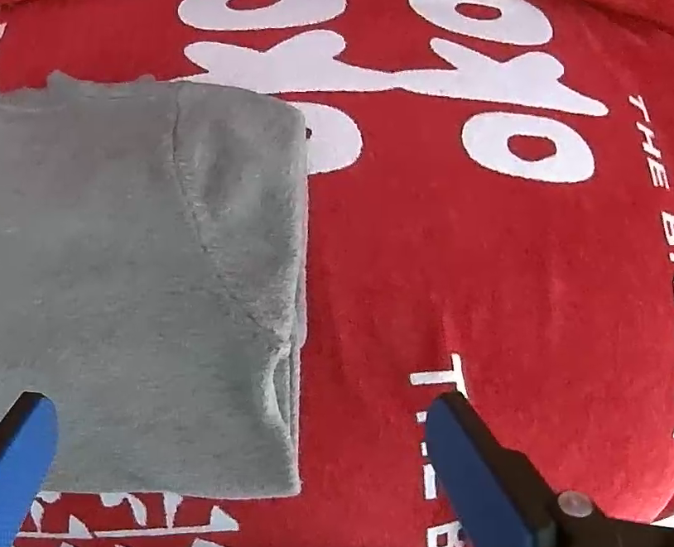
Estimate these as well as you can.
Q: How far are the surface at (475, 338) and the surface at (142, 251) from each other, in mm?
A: I'd say 232 millimetres.
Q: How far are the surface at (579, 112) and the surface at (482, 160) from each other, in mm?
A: I'd say 125 millimetres.
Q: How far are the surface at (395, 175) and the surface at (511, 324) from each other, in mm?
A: I'd say 138 millimetres.
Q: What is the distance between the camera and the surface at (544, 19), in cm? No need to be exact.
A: The surface at (544, 19) sits about 43 centimetres away.
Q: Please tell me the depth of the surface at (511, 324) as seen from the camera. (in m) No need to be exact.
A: Its depth is about 0.36 metres.
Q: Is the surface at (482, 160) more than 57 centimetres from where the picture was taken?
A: No.
